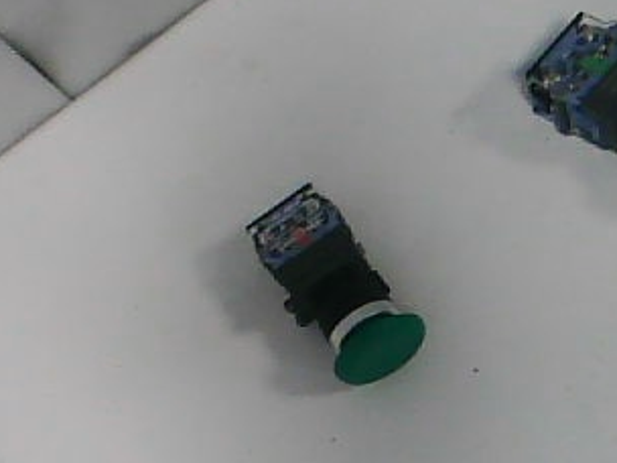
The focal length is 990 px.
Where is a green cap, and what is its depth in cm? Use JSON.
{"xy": [382, 342], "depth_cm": 37.1}
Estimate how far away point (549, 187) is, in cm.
38.9
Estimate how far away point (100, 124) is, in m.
0.476
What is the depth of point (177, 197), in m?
0.450
